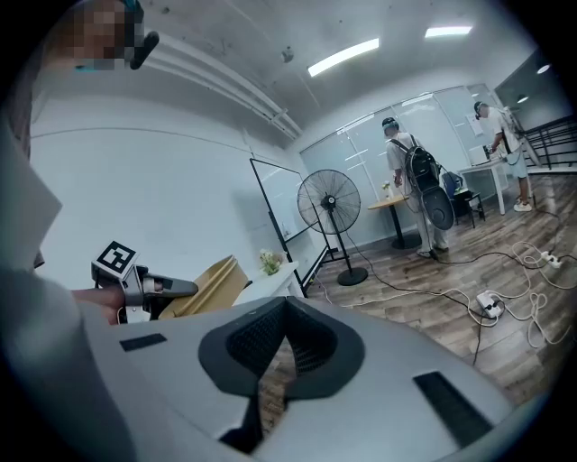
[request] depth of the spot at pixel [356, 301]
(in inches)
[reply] The spot at pixel [356, 301] sits about 47.0 in away.
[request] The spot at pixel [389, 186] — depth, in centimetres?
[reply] 185.6 cm from the camera.
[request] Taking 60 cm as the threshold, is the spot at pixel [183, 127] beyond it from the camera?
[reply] Yes.
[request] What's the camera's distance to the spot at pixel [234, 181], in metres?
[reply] Roughly 1.395 m from the viewpoint.
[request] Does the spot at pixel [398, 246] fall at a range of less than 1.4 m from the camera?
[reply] No.
